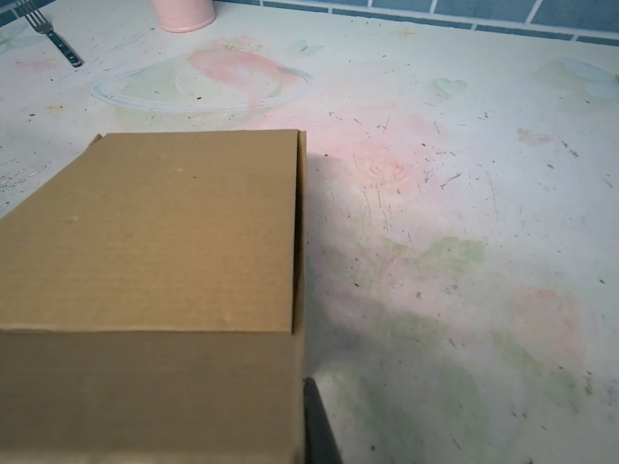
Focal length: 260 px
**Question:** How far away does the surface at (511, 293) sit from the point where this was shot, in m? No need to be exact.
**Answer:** 0.18 meters.

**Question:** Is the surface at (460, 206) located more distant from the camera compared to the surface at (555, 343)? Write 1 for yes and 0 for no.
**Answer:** 1

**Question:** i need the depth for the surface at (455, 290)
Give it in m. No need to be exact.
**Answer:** 0.18 meters.

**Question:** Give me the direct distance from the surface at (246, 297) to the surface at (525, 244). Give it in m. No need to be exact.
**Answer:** 0.22 meters.

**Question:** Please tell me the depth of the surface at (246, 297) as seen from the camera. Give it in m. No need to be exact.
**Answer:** 0.09 meters.

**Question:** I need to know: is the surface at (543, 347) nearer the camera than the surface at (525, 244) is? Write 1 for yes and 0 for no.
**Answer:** 1

